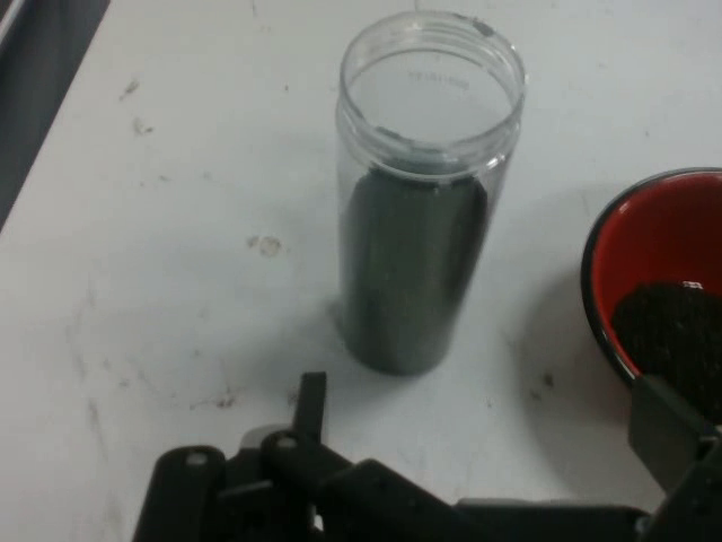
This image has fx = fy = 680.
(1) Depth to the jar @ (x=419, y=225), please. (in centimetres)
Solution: about 24.1 centimetres
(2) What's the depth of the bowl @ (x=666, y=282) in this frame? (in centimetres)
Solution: about 37.6 centimetres
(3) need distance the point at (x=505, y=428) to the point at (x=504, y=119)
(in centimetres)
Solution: about 18.6 centimetres
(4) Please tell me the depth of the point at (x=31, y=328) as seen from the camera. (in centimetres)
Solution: about 37.0 centimetres
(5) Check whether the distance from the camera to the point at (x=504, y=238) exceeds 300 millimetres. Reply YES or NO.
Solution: YES
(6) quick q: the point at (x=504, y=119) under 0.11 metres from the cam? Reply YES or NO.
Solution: NO
